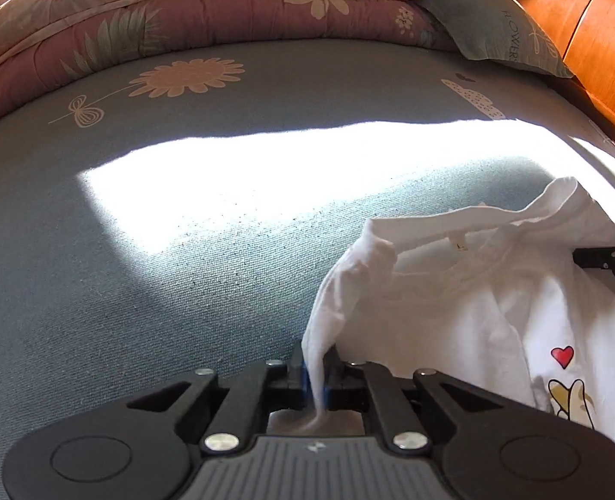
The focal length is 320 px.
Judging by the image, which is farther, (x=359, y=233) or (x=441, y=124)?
(x=441, y=124)

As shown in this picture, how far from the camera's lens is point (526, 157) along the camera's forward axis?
0.30m

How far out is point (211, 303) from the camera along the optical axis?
16.0 cm

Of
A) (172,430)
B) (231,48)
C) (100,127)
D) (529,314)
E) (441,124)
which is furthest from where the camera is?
(231,48)

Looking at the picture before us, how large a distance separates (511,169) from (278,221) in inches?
9.76

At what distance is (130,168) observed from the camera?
22.0 cm

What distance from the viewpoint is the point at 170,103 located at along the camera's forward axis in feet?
0.94

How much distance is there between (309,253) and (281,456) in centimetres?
13.7

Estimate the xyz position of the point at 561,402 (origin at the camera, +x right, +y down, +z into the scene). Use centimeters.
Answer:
(13.4, 7.8, 11.5)

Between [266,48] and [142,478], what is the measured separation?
0.52 meters

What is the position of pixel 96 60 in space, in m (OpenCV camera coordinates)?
(-0.327, -0.302, 0.352)

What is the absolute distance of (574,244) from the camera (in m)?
0.18

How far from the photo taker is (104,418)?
59 mm

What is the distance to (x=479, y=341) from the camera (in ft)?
0.48

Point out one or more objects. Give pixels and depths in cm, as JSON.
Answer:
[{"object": "white T-shirt", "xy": [470, 326], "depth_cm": 15.2}, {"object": "bed", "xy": [190, 257], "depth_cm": 17.6}]

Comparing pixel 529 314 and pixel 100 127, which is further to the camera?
pixel 100 127

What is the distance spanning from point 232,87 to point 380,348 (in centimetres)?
31.2

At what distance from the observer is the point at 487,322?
6.07 inches
